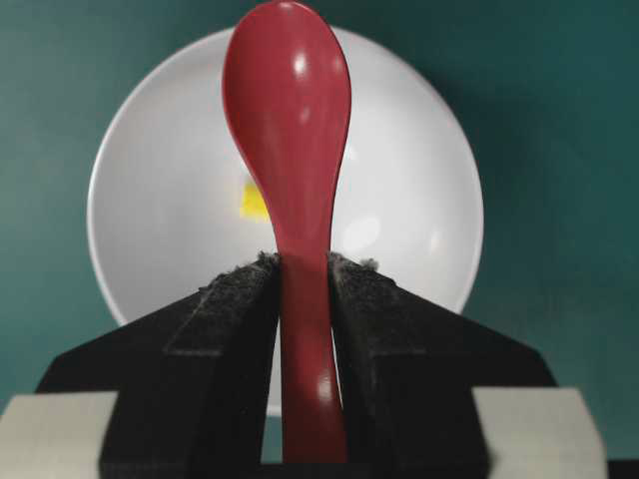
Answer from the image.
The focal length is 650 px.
What's the depth of the block in this frame in cm? Answer: About 30.5cm
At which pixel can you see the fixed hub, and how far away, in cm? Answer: Not found
Pixel (129, 145) is how far from the camera in cm? Answer: About 26.8cm
Do you see a bowl anywhere? Write 1 for yes and 0 for no. Answer: 1
